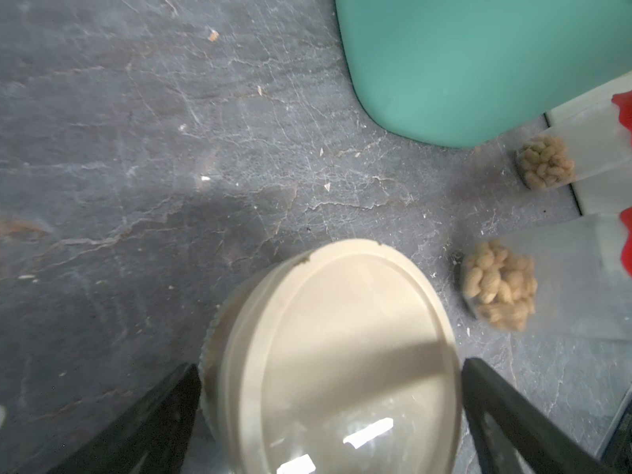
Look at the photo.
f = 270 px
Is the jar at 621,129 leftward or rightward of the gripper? right
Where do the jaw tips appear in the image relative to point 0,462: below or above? Above.
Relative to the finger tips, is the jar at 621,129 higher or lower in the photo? Higher.
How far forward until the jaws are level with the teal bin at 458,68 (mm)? 125
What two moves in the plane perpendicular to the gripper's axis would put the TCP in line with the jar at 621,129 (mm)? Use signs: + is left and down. -313, -51
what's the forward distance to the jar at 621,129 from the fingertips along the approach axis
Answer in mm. 232
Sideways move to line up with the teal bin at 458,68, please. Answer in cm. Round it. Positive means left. -8
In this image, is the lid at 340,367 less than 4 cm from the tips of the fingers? Yes.
